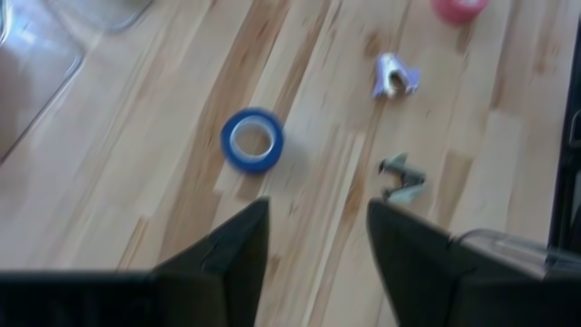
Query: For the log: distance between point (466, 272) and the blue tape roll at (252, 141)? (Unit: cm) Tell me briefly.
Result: roughly 26.7 centimeters
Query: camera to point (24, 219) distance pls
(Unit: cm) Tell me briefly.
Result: Depth: 27.2 centimeters.
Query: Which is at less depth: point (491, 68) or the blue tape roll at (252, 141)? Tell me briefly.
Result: The blue tape roll at (252, 141) is in front.
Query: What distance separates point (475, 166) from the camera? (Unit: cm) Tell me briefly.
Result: 32.8 centimeters.
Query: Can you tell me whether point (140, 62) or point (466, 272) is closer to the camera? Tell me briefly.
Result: It's point (466, 272).
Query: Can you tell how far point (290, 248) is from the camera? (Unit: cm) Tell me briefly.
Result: Estimated at 29.0 centimeters.
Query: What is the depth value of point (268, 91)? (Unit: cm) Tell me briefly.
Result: Point (268, 91) sits about 32.3 centimeters away.
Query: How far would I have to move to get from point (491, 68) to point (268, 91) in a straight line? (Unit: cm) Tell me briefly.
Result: approx 27.7 centimeters
